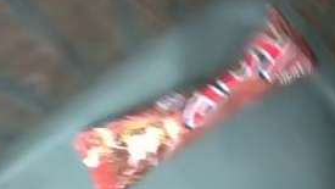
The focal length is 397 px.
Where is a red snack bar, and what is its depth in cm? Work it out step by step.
Position in the image: (193, 111)
Opposite edges: (90, 171), (297, 34)
Apparent size = √((297 - 90)² + (171 - 34)²) = 248 px
Real size ≈ 18.2 cm
Depth = focal length · real size / apparent size = 397 · 18.2 / 248 = 29.1 cm
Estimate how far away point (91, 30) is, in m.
0.234
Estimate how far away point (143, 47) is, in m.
0.297
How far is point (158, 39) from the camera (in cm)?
29.8
